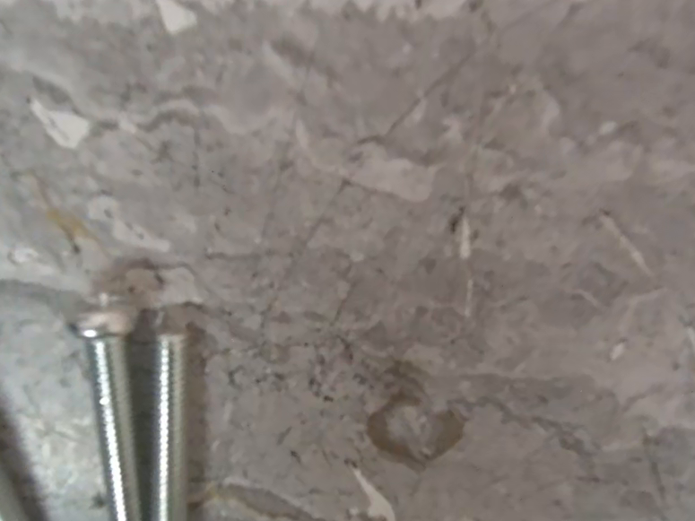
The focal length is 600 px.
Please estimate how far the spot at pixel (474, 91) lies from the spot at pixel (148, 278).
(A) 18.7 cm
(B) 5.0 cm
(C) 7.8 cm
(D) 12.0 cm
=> (B) 5.0 cm
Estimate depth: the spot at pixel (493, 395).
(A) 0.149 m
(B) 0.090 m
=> (B) 0.090 m
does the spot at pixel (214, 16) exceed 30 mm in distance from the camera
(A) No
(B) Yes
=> (B) Yes
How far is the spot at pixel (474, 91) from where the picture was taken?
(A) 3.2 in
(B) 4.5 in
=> (A) 3.2 in
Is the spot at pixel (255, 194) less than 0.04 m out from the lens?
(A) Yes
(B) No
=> (B) No
